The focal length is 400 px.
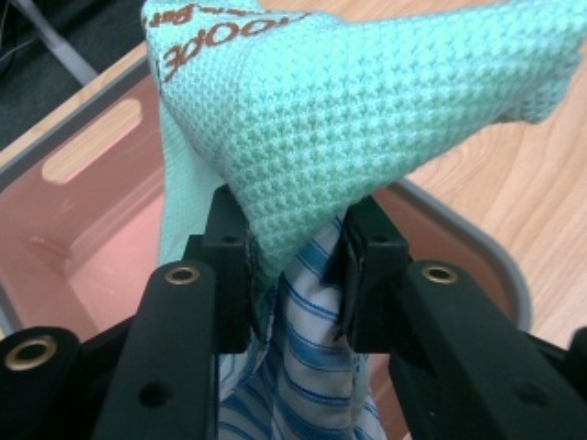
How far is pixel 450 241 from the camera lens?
7.56 inches

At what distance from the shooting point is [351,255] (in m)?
0.09

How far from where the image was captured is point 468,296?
0.236 feet

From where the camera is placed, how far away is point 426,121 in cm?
7.6

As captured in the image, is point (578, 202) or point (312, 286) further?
point (578, 202)

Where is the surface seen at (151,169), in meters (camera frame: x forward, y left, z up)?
(0.322, 0.118, 0.042)

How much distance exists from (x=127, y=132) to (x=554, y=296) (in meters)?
0.30

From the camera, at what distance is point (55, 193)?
27.7 centimetres

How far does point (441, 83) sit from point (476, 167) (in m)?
0.24

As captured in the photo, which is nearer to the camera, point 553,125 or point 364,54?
point 364,54

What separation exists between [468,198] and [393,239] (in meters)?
0.23

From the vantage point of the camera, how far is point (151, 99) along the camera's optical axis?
11.18 inches

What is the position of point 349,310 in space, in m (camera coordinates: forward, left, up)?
(0.088, -0.012, -0.020)

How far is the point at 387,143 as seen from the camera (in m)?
0.08

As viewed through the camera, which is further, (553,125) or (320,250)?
(553,125)

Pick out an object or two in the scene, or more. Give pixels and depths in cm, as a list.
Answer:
- teal waffle-weave cloth (367, 110): 7.7 cm
- blue-striped white fabric (303, 365): 9.4 cm

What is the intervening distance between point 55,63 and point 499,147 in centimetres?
156.1

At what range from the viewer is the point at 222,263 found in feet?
0.26
